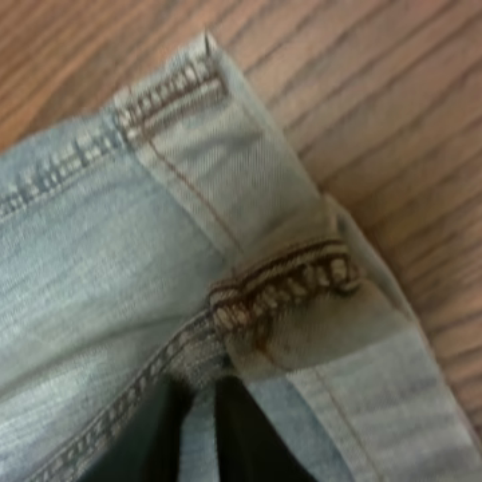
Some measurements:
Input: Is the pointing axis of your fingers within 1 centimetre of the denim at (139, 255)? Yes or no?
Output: no
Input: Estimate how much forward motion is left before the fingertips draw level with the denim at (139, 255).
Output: about 2.1 inches
